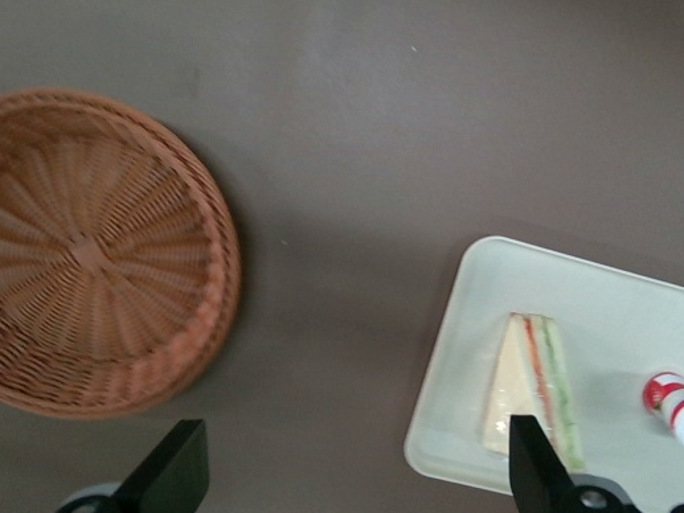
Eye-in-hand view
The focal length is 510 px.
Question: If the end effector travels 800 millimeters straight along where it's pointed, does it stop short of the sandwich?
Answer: no

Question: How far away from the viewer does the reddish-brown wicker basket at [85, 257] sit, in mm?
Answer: 495

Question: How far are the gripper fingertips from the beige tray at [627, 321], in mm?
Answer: 445

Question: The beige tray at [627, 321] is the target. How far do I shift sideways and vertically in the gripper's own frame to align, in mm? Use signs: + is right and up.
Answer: [256, -96]

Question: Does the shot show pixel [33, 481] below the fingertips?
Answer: yes

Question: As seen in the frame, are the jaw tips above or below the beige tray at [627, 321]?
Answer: below

